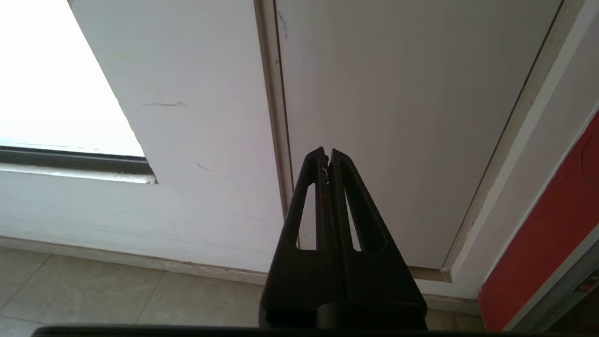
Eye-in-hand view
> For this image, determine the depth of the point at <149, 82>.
727mm
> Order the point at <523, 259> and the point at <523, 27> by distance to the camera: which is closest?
the point at <523, 27>
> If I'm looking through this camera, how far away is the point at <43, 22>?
742mm
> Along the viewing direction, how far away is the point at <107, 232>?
1214mm
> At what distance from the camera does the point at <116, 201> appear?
1063mm
